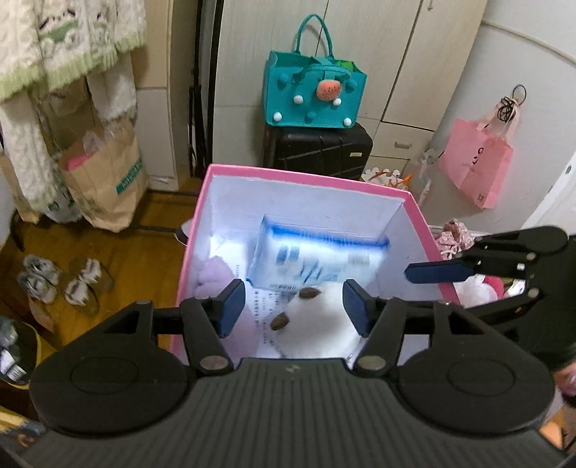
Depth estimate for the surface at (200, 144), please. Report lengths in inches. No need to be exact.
45 inches
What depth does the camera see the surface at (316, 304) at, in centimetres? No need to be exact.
20 centimetres
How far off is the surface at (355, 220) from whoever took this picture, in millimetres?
286 millimetres
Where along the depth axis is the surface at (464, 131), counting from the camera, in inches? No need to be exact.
35 inches
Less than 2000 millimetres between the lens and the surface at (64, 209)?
yes
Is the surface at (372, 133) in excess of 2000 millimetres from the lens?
no
